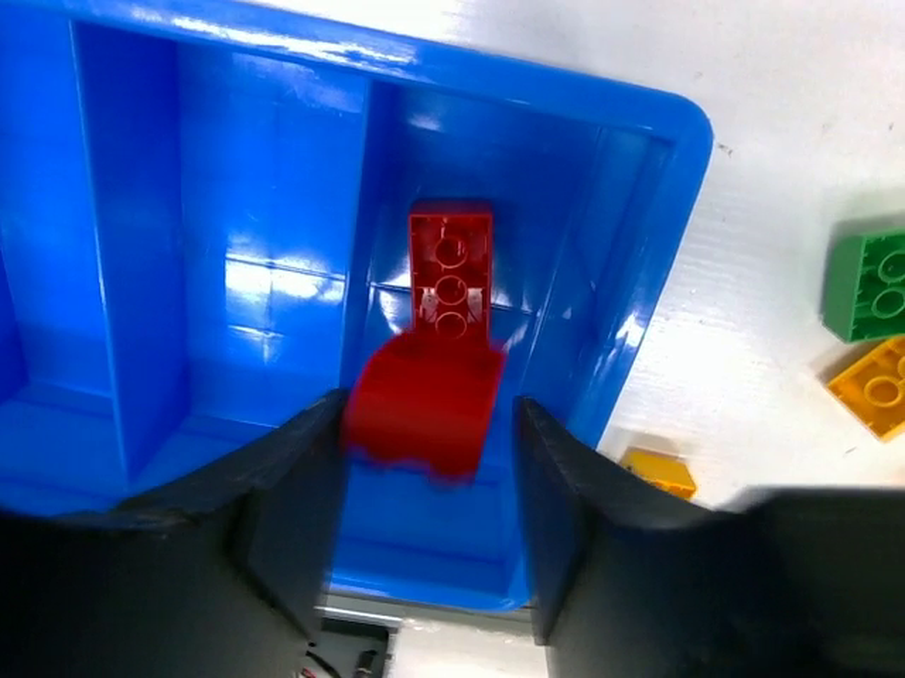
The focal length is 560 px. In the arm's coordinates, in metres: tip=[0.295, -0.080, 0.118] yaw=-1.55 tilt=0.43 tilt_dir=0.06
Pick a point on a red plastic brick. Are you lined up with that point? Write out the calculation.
Red plastic brick: pixel (422, 391)
Spot straight below the gripper: (429, 406)
Error right in the picture ≈ -0.002 m
Error up in the picture ≈ 0.009 m
Picture right, in the arm's axes = (cos(yaw), sin(yaw)) = (cos(-1.55), sin(-1.55)) = (0.021, -1.000)
Picture up, in the arm's axes = (-sin(yaw), cos(yaw)) = (1.000, 0.021)
Move = error right * picture right + error up * picture up = -0.002 * (0.021, -1.000) + 0.009 * (1.000, 0.021) = (0.009, 0.002) m
New position = tip + move = (0.295, -0.080) + (0.009, 0.002) = (0.304, -0.078) m
Length of the move = sqrt(0.009^2 + 0.002^2) = 0.009 m
Lined up (within 0.02 m)? 0.009 < 0.02, so yes
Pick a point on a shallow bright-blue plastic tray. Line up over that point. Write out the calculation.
Shallow bright-blue plastic tray: pixel (538, 86)
Spot straight below the gripper: (429, 406)
Error right in the picture ≈ 0.026 m
Error up in the picture ≈ 0.078 m
Picture right, in the arm's axes = (cos(yaw), sin(yaw)) = (cos(-1.55), sin(-1.55)) = (0.021, -1.000)
Picture up, in the arm's axes = (-sin(yaw), cos(yaw)) = (1.000, 0.021)
Move = error right * picture right + error up * picture up = 0.026 * (0.021, -1.000) + 0.078 * (1.000, 0.021) = (0.079, -0.024) m
New position = tip + move = (0.295, -0.080) + (0.079, -0.024) = (0.374, -0.104) m
Length of the move = sqrt(0.079^2 + (-0.024)^2) = 0.083 m
Already lined up (within 0.02 m)? 0.083 >= 0.02, so no
